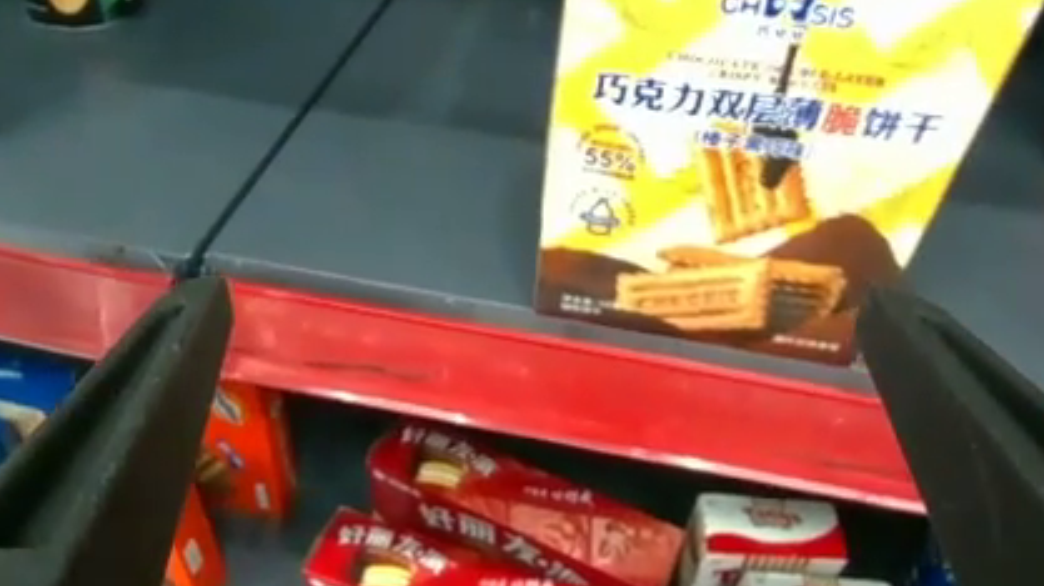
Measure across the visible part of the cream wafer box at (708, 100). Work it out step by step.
Actual size ≈ 11.1 cm
Edges: (554, 81), (974, 133)
Size in pixels = sqrt((974 - 554)^2 + (133 - 81)^2) = 423 px
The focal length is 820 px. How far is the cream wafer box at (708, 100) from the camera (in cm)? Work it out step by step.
Distance from the camera = focal length * actual size / size in pixels = 820 * 11.1 / 423 = 21.5 cm
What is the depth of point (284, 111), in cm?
39.4
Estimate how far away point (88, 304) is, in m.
0.321
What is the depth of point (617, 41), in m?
0.213
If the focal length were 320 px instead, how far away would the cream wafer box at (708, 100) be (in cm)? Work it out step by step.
Distance from the camera = focal length * actual size / size in pixels = 320 * 11.1 / 423 = 8.4 cm
